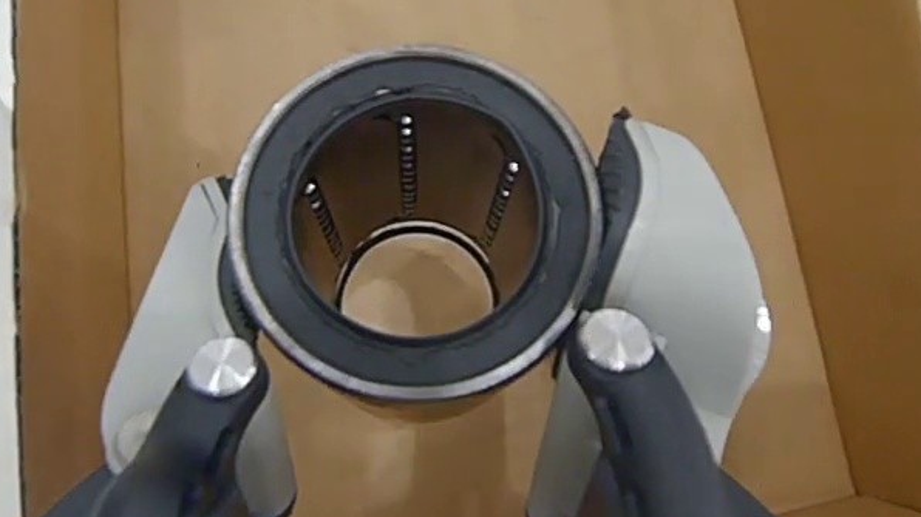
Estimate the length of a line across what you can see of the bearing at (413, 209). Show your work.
Physical size ≈ 5.2 cm
Edges: (413, 47), (413, 405)
Size in the image = 405 − 47 = 358 px
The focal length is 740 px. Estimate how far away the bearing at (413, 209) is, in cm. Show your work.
Distance from the camera = focal length × physical size / size in the image = 740 × 5.2 / 358 = 10.7 cm
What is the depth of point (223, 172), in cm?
22.2
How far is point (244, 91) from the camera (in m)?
0.228
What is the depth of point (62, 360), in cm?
16.1
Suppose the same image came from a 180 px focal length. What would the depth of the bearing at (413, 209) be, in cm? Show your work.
Distance from the camera = focal length × physical size / size in the image = 180 × 5.2 / 358 = 2.6 cm
